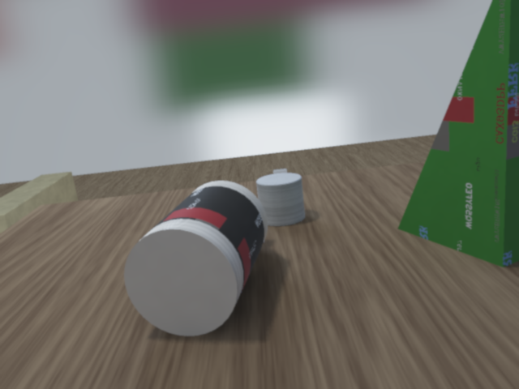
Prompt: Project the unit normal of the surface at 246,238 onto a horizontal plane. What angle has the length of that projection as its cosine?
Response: roughly 19 degrees

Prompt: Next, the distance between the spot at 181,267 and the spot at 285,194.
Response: roughly 6.7 in

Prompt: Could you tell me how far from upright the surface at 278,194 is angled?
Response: roughly 0 degrees

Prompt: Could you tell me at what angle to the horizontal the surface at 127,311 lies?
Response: roughly 0 degrees

